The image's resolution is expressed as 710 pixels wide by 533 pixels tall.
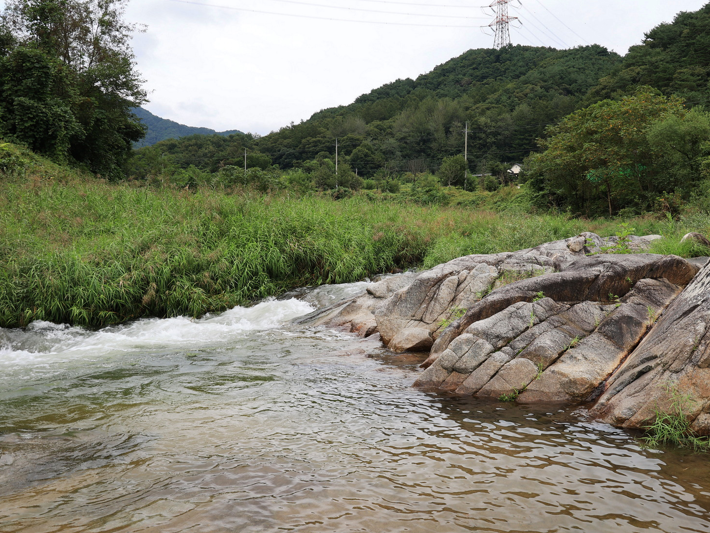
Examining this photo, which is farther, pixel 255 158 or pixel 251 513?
pixel 255 158

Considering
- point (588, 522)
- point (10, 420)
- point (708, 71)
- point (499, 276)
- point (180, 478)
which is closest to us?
point (588, 522)

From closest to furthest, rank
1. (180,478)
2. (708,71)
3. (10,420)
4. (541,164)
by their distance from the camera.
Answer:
1. (180,478)
2. (10,420)
3. (541,164)
4. (708,71)

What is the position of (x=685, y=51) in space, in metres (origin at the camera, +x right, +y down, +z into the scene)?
(34.79, -22.56, 47.60)

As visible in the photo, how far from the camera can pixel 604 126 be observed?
2856 cm

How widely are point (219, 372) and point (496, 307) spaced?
425 cm

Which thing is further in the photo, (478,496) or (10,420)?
(10,420)

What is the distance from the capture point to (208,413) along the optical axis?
5.77 meters

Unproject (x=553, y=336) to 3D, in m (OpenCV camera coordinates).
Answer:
(2.63, 0.92, 6.24)

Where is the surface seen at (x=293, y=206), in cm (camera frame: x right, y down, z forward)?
(-191, -193, 1586)

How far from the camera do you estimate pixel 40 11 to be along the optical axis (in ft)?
93.8

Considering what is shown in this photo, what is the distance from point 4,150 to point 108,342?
1576 centimetres

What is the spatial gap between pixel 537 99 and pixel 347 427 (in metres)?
72.9

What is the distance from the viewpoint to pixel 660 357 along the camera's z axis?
513 centimetres

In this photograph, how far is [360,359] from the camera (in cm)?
832

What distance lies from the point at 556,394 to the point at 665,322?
158cm

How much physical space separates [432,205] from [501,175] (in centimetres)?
3656

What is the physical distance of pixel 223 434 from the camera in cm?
512

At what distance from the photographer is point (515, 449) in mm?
4546

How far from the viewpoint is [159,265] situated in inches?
467

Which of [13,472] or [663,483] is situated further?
[13,472]

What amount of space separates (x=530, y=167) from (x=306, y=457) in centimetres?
4030

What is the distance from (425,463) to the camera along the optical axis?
4.36 metres
